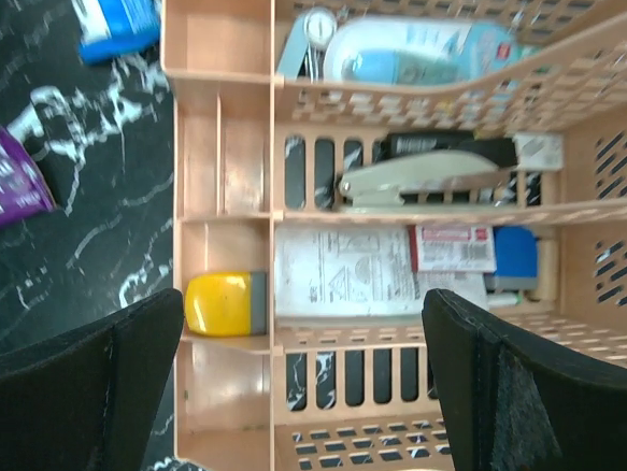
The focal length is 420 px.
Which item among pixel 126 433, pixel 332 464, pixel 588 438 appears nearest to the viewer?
pixel 588 438

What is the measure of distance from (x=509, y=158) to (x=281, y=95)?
7.24 inches

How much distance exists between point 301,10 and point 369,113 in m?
0.09

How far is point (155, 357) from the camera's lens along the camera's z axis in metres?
0.12

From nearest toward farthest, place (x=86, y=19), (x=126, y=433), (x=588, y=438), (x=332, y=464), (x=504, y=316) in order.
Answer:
(x=588, y=438) < (x=126, y=433) < (x=332, y=464) < (x=86, y=19) < (x=504, y=316)

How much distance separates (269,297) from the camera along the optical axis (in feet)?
0.81

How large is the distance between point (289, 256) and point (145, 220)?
0.365ft

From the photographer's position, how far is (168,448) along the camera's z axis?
0.32m

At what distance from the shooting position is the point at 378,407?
33.9 cm

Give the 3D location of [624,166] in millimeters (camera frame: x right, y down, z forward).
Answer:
(227, -51, 300)

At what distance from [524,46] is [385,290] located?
225 mm

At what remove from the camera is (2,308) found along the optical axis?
0.30 meters

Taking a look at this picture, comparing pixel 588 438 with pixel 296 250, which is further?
pixel 296 250

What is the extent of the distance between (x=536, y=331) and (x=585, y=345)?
44 mm

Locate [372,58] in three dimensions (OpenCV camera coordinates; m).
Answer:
(0.043, -0.127, 0.306)

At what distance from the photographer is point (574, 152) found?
34.3 cm

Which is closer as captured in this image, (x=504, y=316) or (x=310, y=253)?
(x=310, y=253)

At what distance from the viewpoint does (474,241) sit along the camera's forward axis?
0.33 m

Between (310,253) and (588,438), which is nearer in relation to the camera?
(588,438)

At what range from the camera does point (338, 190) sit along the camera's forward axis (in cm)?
33.2

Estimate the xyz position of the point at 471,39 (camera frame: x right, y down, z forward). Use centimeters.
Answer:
(12.5, -15.5, 33.2)

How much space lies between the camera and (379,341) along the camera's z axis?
26.9 centimetres

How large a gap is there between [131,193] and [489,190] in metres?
0.29
